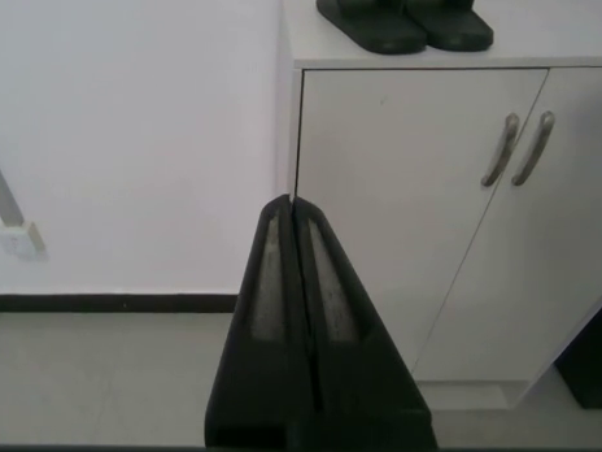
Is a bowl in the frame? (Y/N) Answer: N.
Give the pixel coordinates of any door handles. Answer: 535,148
